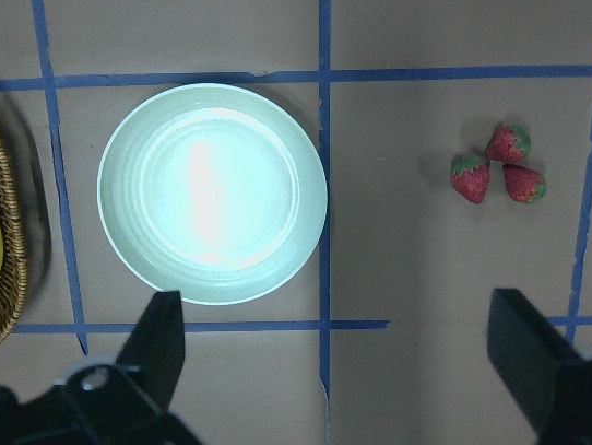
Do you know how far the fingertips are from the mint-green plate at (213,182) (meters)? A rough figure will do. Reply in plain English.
Straight-line range from the fingertips to the mint-green plate at (213,182): 0.31 m.
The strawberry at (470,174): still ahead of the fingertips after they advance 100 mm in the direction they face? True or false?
true
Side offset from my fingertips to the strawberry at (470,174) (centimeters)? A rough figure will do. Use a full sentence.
The side-to-side move that centers the gripper on the strawberry at (470,174) is 13 cm right.
